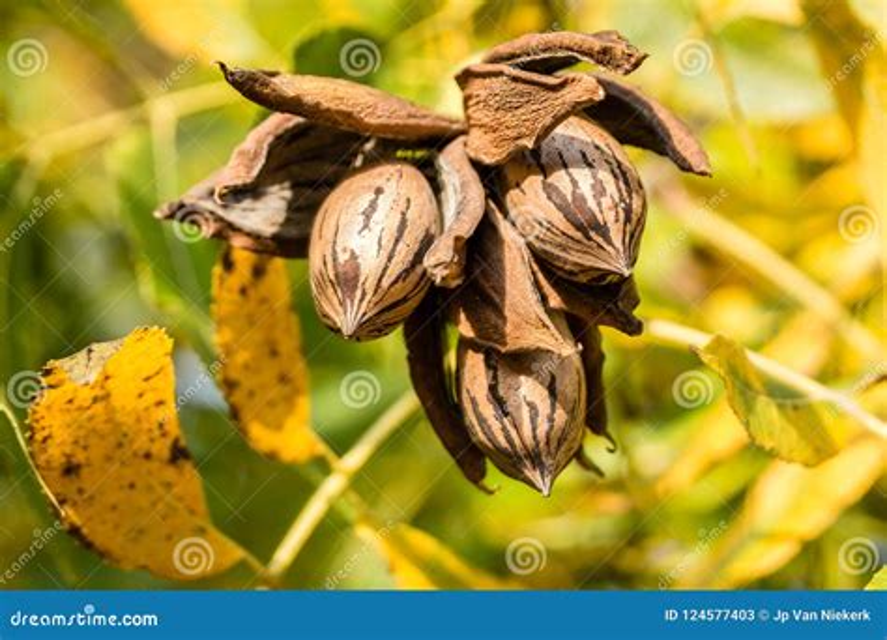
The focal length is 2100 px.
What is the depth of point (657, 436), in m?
0.553
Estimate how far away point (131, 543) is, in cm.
47.7
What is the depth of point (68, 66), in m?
0.569
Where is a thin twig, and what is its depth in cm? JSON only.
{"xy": [339, 483], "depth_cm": 51.0}
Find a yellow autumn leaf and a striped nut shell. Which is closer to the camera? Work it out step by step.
Yellow autumn leaf: pixel (126, 459), depth: about 47.0 cm
Striped nut shell: pixel (373, 249), depth: about 40.3 cm
Comparison: 40.3 < 47.0
Answer: striped nut shell
